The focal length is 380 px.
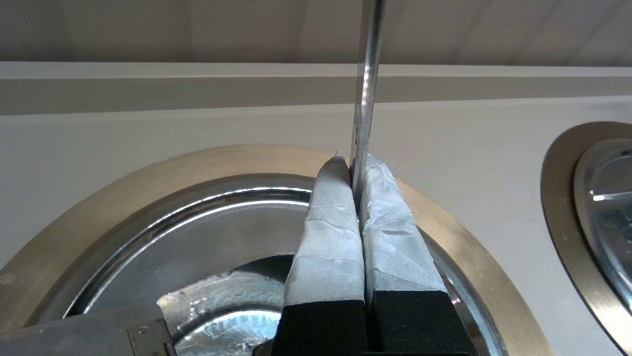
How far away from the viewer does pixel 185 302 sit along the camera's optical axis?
204mm

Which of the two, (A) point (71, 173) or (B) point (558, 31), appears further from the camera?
(B) point (558, 31)

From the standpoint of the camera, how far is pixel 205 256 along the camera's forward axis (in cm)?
22.2

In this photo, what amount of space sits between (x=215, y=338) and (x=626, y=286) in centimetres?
28.7

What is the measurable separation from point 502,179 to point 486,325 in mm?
141

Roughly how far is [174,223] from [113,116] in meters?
0.11

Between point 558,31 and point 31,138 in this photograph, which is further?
point 558,31

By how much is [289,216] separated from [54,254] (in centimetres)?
13.2

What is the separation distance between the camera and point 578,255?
0.931 feet

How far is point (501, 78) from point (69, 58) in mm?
371

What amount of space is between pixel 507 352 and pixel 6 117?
13.95 inches

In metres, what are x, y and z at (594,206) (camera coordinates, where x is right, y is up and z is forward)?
(0.235, -0.024, 0.316)

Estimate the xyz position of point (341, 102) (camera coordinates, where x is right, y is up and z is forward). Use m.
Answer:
(0.023, 0.066, 0.339)

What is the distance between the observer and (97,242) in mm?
208

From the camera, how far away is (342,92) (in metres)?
0.33

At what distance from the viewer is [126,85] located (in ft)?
0.88

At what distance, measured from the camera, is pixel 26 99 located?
0.25 m

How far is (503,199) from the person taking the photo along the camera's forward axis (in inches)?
12.26

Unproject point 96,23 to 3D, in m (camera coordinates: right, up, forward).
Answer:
(-0.146, 0.103, 0.257)

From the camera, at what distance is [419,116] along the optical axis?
0.35 m
